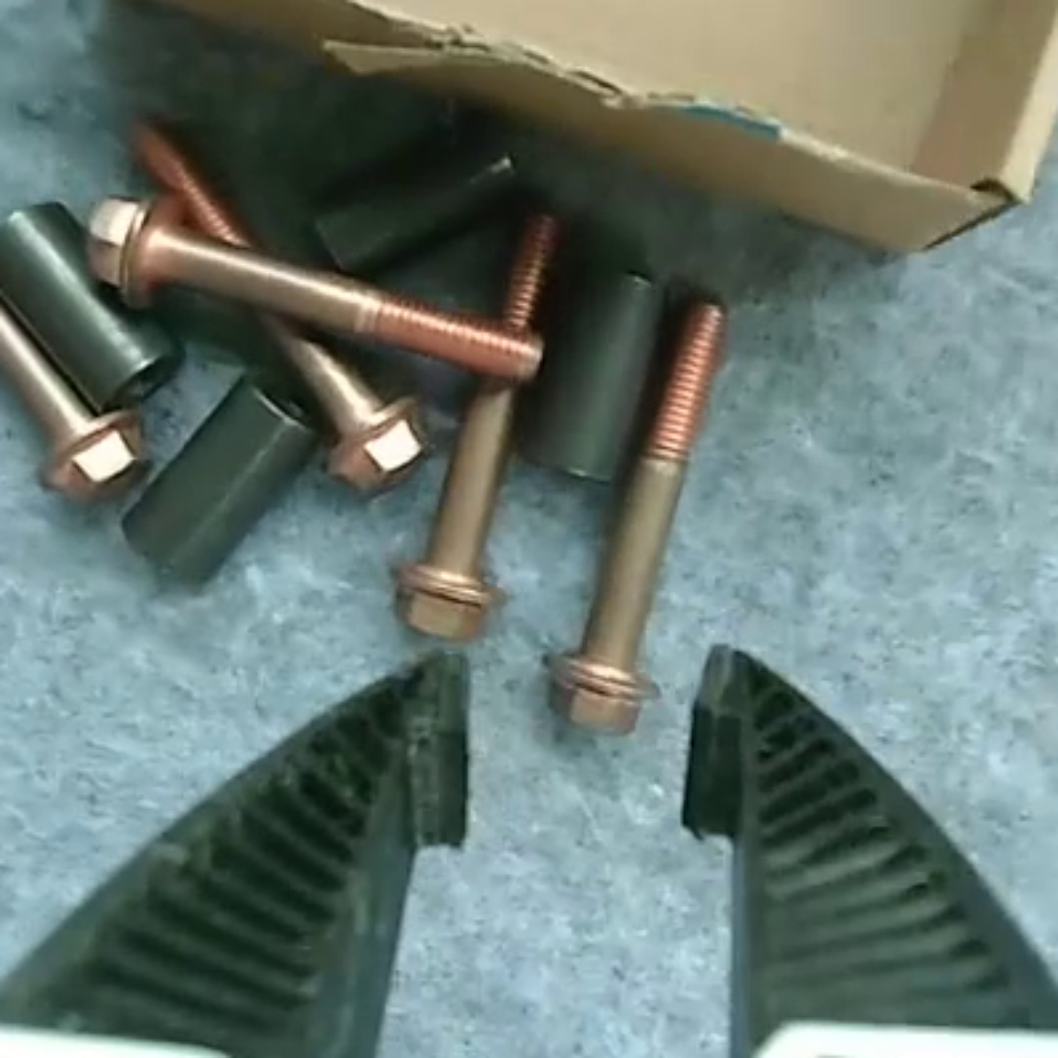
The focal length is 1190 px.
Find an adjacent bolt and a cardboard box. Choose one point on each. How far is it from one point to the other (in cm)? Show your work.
Adjacent bolt: pixel (136, 248), depth ≈ 19.5 cm
Cardboard box: pixel (822, 19), depth ≈ 20.8 cm
Offset in the image plane ≈ 12.2 cm
Depth offset = 20.8 - 19.5 = 1.3 cm
Straight-line distance = √(offset in the image plane² + depth offset²) = √(12.2² + 1.3²) = 12.3 cm
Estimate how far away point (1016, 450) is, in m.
0.211
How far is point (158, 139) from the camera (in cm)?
21.0
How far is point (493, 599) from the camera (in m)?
0.205
